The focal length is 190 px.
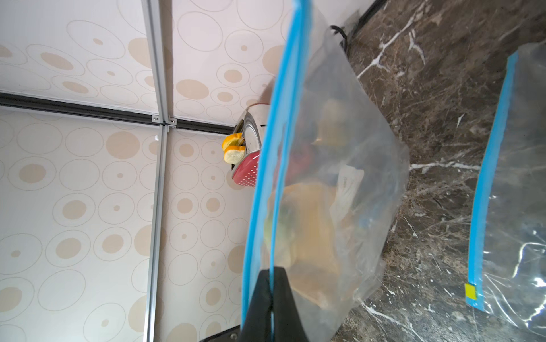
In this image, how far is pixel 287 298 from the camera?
0.07 metres

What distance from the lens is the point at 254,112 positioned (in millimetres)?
525

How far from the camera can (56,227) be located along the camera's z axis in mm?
607

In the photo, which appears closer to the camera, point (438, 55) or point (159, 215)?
point (438, 55)

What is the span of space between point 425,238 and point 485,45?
0.26m

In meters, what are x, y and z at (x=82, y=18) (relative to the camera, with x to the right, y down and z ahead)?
(-0.412, -0.305, 0.413)

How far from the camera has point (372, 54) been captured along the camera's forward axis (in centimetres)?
40.2

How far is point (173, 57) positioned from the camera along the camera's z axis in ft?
1.74

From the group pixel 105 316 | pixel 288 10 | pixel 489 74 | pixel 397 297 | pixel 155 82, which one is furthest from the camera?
pixel 105 316

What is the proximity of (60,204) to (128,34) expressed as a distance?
1.836ft

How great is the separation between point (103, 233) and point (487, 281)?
93.1cm

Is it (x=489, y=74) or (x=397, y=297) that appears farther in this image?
(x=397, y=297)

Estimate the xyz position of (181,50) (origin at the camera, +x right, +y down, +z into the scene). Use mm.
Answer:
(-244, -299, 513)

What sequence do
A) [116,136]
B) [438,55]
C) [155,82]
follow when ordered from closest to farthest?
[438,55] < [155,82] < [116,136]

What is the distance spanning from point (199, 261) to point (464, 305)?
2.523ft

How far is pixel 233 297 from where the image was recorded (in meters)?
0.79

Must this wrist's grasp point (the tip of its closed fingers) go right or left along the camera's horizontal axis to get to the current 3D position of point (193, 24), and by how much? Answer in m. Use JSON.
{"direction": "left", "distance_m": 0.186}

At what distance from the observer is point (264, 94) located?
719 mm

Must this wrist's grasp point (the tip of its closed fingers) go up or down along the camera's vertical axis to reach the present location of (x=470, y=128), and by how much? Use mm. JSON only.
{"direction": "up", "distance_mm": 103}

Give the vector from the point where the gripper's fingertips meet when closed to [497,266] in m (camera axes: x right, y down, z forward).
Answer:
(0.233, 0.042, 0.102)

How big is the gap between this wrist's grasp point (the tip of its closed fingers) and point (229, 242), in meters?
0.80

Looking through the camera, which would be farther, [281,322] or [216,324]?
[216,324]

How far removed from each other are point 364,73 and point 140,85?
66.4 centimetres

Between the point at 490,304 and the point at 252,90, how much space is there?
70.4cm

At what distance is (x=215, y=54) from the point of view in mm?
534

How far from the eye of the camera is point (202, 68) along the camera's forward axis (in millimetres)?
577

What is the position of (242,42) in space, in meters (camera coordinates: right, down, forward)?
(-0.077, -0.315, 0.506)
